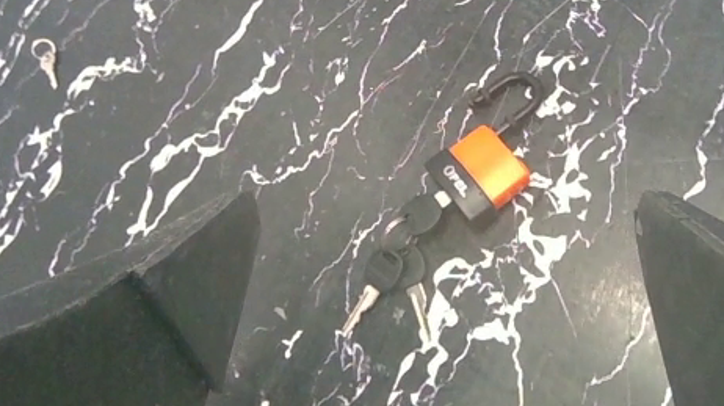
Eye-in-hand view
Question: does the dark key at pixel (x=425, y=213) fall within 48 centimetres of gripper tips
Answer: Yes

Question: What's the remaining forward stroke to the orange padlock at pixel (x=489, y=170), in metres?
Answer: About 0.131 metres along the axis.

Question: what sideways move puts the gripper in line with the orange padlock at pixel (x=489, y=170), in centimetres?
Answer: For the orange padlock at pixel (x=489, y=170): 2.2 centimetres right.

